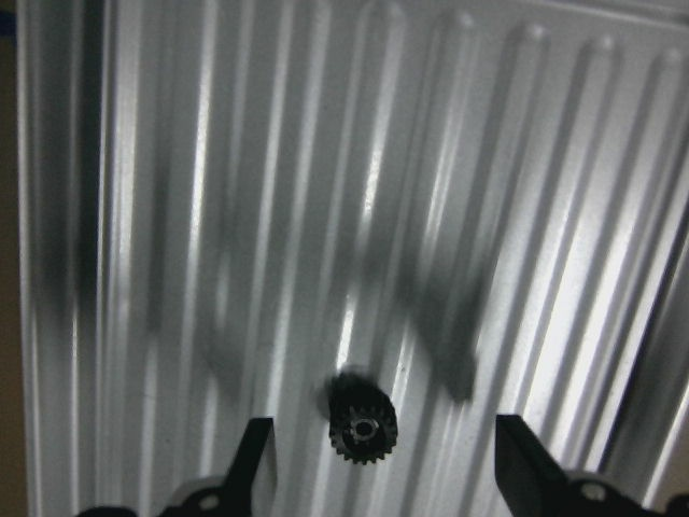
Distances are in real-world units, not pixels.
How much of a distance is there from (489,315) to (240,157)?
0.298ft

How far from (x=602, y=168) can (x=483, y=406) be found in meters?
0.084

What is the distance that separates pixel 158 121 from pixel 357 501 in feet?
0.468

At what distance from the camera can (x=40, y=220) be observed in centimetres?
15.0

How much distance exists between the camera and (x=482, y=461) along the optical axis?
174mm

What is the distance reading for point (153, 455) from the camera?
0.173 meters

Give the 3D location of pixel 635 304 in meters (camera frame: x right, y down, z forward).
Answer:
(0.092, 0.015, 0.159)

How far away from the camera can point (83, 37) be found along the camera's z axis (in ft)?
0.449

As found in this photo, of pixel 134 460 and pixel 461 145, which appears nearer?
pixel 461 145

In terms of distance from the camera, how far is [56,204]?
0.489 ft

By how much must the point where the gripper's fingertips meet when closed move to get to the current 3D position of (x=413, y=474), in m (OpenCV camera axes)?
(0.012, 0.018, 0.015)

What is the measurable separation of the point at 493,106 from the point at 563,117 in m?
0.021

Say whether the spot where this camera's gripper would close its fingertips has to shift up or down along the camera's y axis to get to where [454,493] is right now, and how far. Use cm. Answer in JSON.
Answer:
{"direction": "down", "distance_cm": 2.6}

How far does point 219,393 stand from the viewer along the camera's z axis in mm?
167

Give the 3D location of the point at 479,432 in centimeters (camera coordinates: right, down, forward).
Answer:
(4.5, 5.9, 17.1)

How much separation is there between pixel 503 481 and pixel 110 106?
0.156 metres

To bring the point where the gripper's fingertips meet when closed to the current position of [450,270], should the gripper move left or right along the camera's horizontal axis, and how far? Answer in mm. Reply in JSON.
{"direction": "right", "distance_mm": 20}

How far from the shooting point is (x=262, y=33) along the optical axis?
0.450ft

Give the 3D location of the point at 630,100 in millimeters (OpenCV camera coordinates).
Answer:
(81, -45, 142)

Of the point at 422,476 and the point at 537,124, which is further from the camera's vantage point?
the point at 422,476

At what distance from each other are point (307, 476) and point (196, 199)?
102 mm

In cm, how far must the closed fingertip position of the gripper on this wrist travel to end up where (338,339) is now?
3.5

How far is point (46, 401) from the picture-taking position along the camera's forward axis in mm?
166

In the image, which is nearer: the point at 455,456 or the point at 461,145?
the point at 461,145

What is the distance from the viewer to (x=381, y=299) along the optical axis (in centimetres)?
15.8
